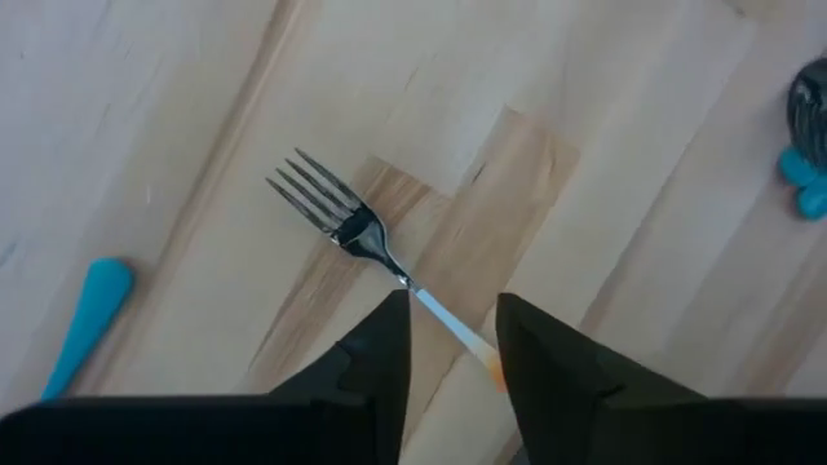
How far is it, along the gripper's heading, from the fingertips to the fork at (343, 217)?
8.2 centimetres forward.
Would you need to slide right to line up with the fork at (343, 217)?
nope
